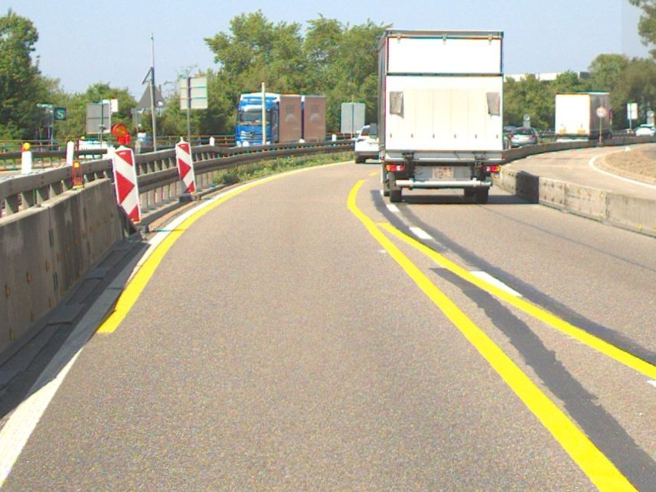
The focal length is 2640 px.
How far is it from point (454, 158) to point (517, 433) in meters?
37.2

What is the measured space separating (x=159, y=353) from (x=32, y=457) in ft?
18.5

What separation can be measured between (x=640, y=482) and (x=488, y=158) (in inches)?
1535

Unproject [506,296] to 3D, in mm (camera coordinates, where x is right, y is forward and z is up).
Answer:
(1643, 24283, -458)

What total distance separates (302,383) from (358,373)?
61 centimetres

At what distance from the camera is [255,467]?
12.0m

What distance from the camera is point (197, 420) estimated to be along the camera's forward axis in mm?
13943

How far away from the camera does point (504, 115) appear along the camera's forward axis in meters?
50.3

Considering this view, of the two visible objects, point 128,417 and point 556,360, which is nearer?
point 128,417

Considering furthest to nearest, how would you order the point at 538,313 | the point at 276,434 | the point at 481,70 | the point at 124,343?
the point at 481,70, the point at 538,313, the point at 124,343, the point at 276,434

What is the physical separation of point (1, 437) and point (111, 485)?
1965mm

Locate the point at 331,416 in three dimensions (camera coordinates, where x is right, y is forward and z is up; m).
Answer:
(0.02, 14.08, -0.90)

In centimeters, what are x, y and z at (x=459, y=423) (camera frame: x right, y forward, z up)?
(68, 1370, -91)

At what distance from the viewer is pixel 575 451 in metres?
12.6

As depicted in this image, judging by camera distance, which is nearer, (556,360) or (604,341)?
(556,360)

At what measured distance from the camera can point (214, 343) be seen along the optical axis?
1874cm

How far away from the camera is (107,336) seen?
19.5 metres

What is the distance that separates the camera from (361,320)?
69.1 feet

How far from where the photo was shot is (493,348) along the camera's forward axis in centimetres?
1845

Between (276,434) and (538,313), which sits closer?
(276,434)

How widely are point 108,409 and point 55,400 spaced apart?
0.57m

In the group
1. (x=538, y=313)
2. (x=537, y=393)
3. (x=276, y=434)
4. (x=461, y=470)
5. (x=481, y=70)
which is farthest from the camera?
(x=481, y=70)

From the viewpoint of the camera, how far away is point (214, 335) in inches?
771
